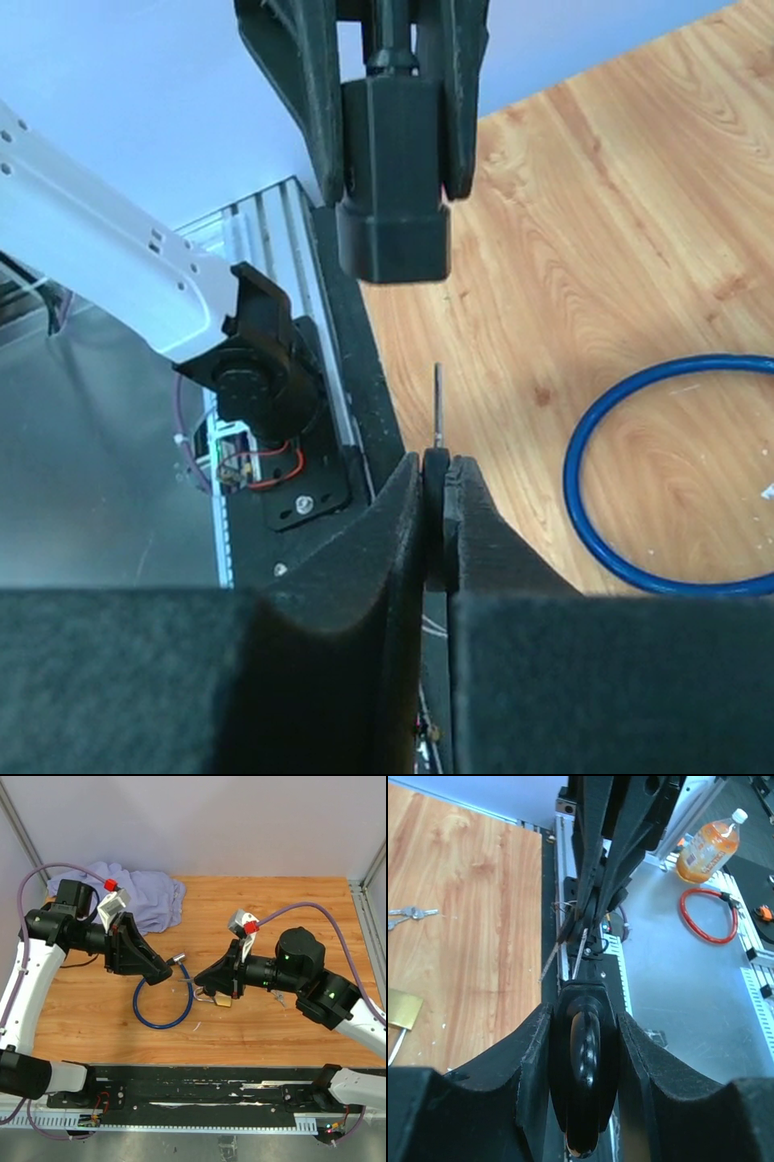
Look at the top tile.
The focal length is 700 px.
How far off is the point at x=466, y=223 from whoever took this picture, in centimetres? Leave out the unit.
65

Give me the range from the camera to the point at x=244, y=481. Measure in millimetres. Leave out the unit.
591

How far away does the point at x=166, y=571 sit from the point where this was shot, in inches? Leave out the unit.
23

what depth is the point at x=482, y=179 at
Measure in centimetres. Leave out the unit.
67

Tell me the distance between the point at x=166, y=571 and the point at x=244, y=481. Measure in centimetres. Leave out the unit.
9

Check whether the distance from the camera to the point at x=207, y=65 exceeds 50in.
No

